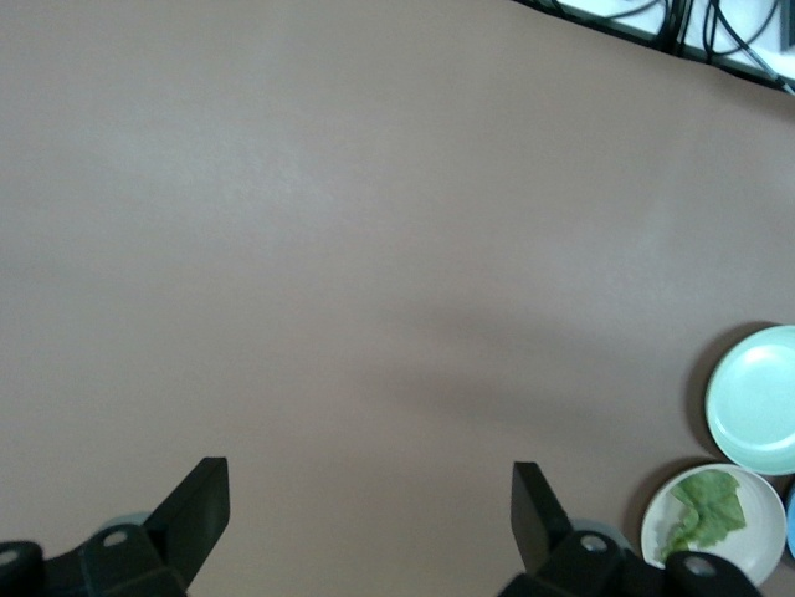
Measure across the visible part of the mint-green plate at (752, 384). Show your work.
Real span: about 17.7 cm
Edges: (750, 336), (750, 469)
Span in pixels = 469 - 336 = 133 px
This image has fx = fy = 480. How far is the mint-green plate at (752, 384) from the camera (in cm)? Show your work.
Distance = focal length * real span / span in pixels = 480 * 17.7 / 133 = 63.9 cm
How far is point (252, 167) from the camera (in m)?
0.574
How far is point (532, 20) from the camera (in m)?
0.572
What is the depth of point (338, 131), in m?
0.575
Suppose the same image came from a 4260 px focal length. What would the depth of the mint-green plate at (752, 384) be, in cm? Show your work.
Distance = focal length * real span / span in pixels = 4260 * 17.7 / 133 = 566.9 cm
